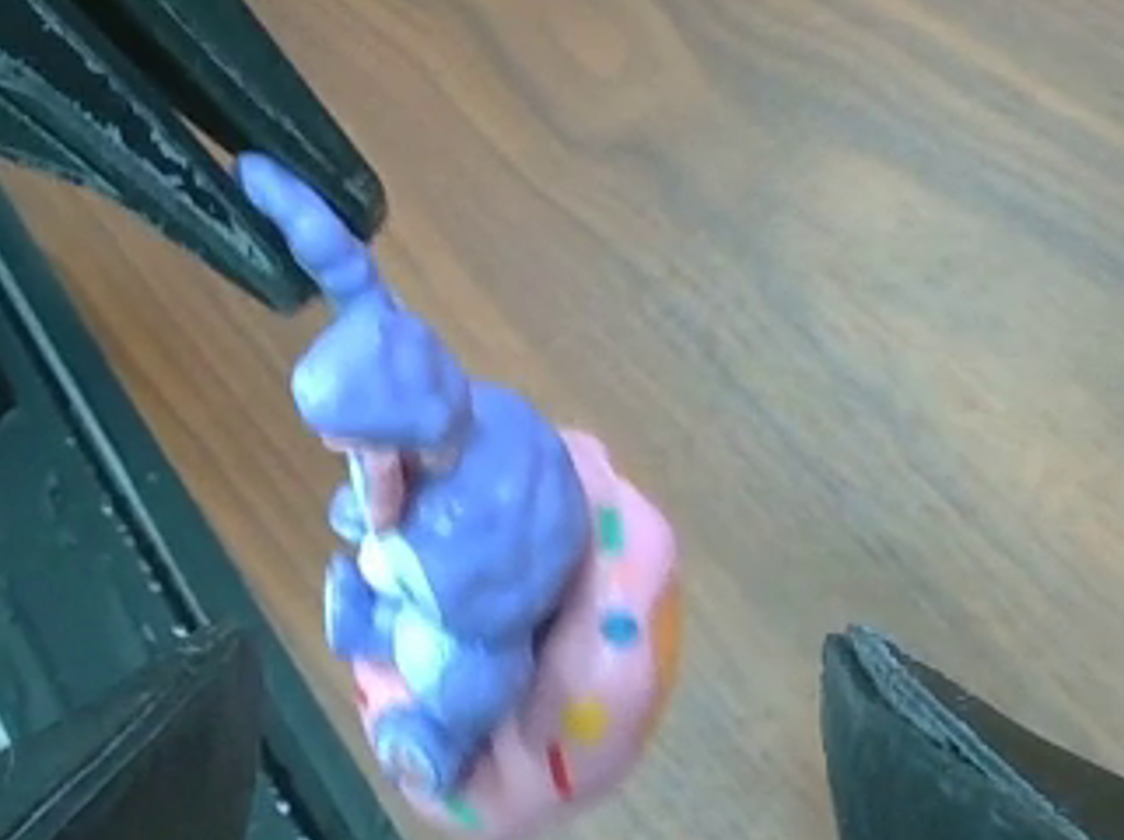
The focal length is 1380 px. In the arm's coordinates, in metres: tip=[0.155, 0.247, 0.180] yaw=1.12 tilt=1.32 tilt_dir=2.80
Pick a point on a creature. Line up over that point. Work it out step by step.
Creature: at (467, 544)
Spot straight below the gripper: (645, 725)
Gap right in the image ≈ -0.009 m
Gap up in the image ≈ 0.014 m
Image right, in the arm's axes = (cos(yaw), sin(yaw)) = (cos(1.12), sin(1.12)) = (0.436, 0.900)
Image up, in the arm's axes = (-sin(yaw), cos(yaw)) = (-0.900, 0.436)
Move = gap right × image right + gap up × image up = -0.009 × (0.436, 0.900) + 0.014 × (-0.900, 0.436) = (-0.017, -0.002) m
Target = tip + move = (0.155, 0.247) + (-0.017, -0.002) = (0.138, 0.245) m
Length of the move = √((-0.017)² + (-0.002)²) = 0.017 m
Already lined up (within 0.02 m)? 0.017 < 0.02, so yes
